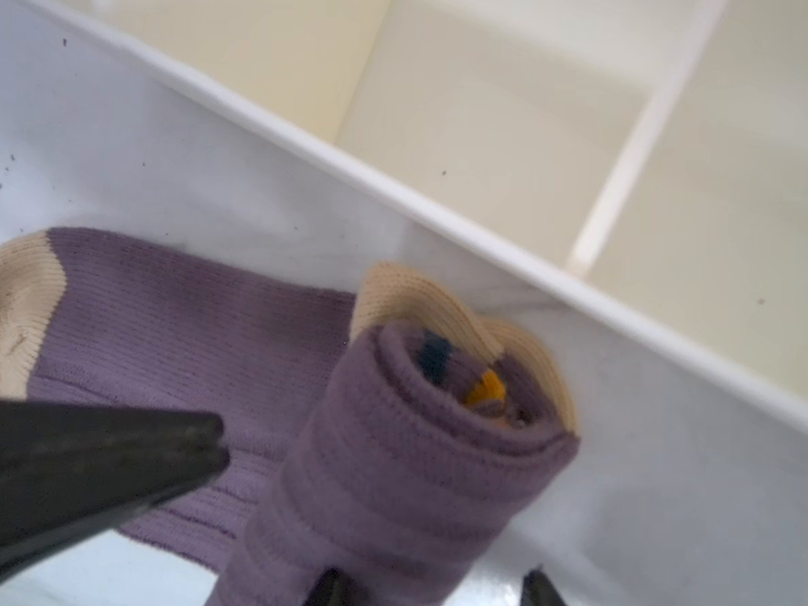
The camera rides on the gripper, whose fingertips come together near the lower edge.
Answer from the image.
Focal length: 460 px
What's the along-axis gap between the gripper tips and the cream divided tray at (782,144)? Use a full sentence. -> In the pointing direction, the distance still to close between the jaws and the cream divided tray at (782,144) is 38 mm.
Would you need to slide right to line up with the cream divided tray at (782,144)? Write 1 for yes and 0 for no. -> 1
